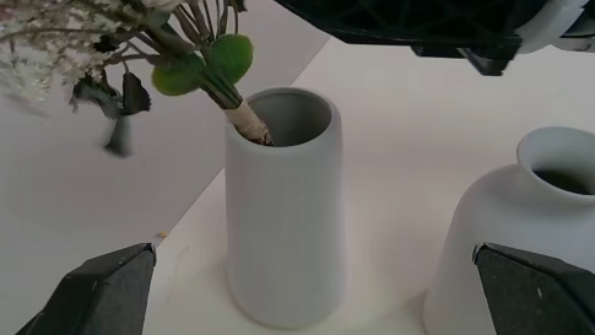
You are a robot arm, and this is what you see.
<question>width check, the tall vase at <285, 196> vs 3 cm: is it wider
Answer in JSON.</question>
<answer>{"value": true}</answer>
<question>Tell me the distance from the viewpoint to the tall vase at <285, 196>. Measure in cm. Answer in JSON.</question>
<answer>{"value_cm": 23.0}</answer>
